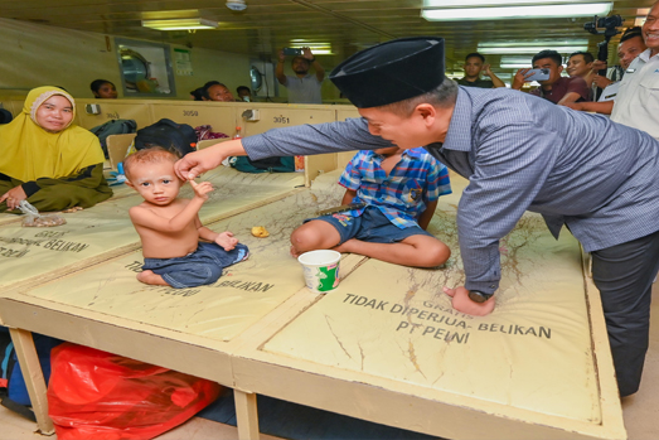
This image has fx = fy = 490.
Check whether the distance from the camera to the spot at pixel <153, 202> exceeds 10 ft.
no
Check whether the distance from the camera to the beige mattress cover at pixel <459, 342> exceeds 8 ft.
no
Check whether the distance from the camera to the black backpack at pixel <168, 136> exceeds 21 ft.
no
Check whether the distance from the camera to the black peci hat exceeds 1 ft.
yes
Check whether the distance from the camera to the spot at pixel <585, 141> exceeds 2 ft.
yes
Check whether the distance from the camera to the spot at pixel <379, 167> exceeds 3 ft.
yes
